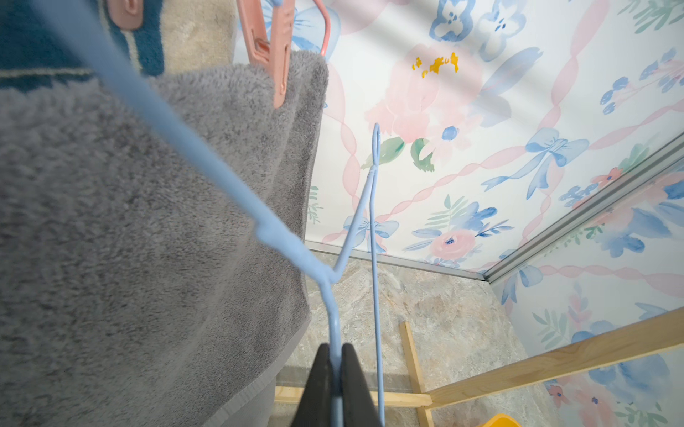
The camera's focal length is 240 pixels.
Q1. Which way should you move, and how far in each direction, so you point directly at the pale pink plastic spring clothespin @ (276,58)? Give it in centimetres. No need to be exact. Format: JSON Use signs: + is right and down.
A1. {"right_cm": -3, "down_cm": -10}

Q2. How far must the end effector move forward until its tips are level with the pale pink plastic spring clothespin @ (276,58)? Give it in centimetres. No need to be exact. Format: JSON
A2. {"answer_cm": 7}

